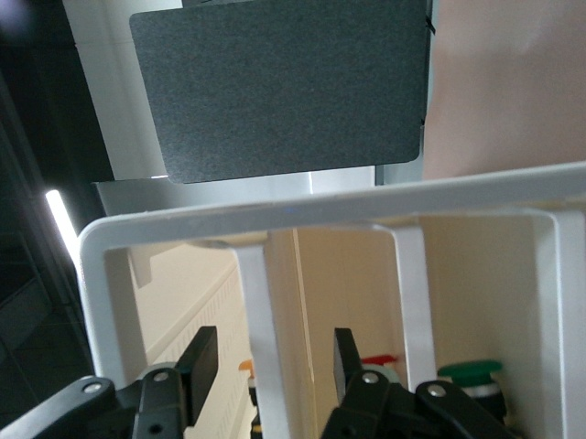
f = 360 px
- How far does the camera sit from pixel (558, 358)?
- about 6.4 inches
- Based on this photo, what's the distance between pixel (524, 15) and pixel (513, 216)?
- about 8.9 inches
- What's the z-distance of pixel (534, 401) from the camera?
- about 7.4 inches
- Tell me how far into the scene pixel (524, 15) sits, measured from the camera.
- about 11.9 inches
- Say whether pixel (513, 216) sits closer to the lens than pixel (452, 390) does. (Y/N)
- N
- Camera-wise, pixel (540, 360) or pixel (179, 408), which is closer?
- pixel (179, 408)
